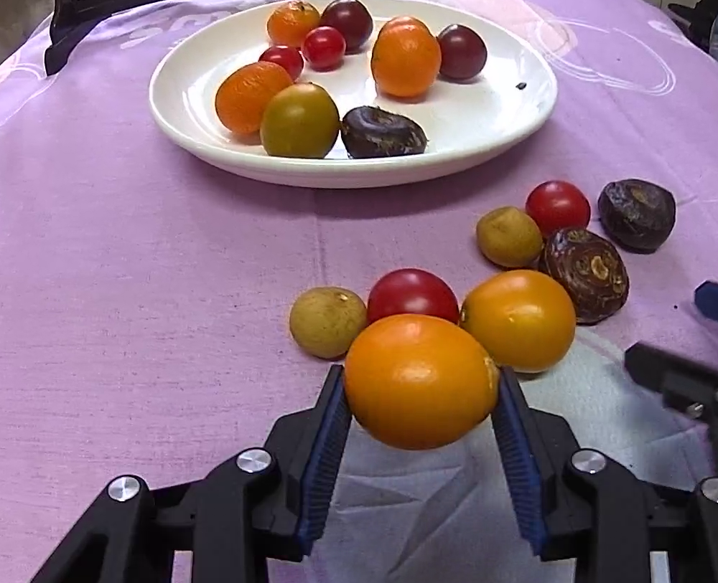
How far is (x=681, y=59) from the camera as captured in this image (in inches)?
13.10

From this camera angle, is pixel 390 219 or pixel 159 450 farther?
pixel 390 219

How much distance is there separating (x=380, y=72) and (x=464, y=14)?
128 millimetres

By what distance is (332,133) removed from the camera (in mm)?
197

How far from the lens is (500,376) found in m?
0.111

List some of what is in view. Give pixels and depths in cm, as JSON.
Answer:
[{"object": "orange fruit", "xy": [419, 381], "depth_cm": 9.8}, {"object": "purple tablecloth", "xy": [67, 300], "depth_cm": 17.5}, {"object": "white plate", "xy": [527, 128], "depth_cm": 18.9}]

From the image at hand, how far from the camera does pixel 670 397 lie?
0.117 metres

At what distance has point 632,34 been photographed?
0.355m

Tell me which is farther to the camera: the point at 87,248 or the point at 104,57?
the point at 104,57

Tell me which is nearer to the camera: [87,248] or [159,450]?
[159,450]

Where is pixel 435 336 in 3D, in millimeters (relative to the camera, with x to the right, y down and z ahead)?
(18, 11, 105)

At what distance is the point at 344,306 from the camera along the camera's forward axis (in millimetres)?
153

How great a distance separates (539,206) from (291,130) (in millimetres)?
118

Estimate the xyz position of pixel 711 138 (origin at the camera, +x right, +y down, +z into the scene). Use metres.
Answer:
(0.279, -0.122, 0.254)

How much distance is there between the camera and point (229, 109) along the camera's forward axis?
0.666ft

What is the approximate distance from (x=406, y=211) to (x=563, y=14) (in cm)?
36.1

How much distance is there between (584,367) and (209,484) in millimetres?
144

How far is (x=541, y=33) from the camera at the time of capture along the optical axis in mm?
335
